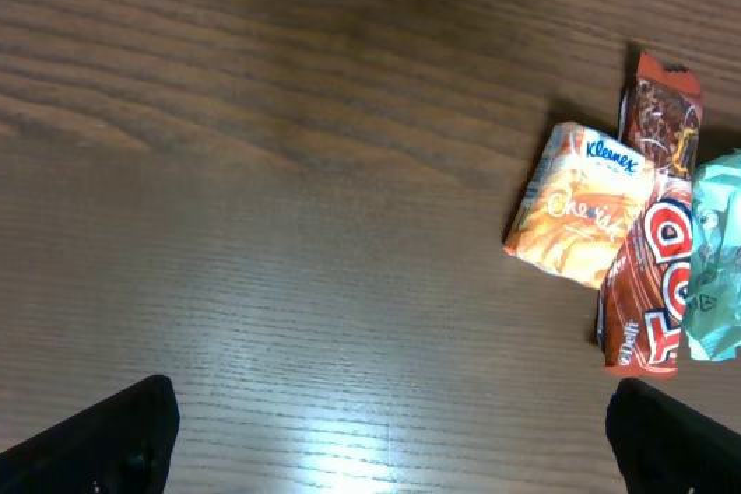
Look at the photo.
> How far forward is the green packet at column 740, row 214, measured from the fingertips along where the gripper points (cm)?
15.0 cm
> Is the green packet left or right of the robot hand?
right
